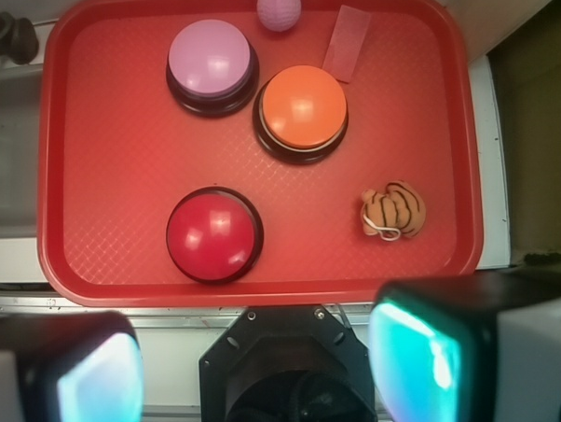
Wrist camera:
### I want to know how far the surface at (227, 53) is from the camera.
26 centimeters

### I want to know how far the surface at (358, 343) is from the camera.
26 centimeters

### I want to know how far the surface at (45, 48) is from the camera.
27 centimeters

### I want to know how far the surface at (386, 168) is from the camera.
30 centimeters

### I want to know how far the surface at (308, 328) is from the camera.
26 centimeters

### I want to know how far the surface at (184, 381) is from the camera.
27 centimeters

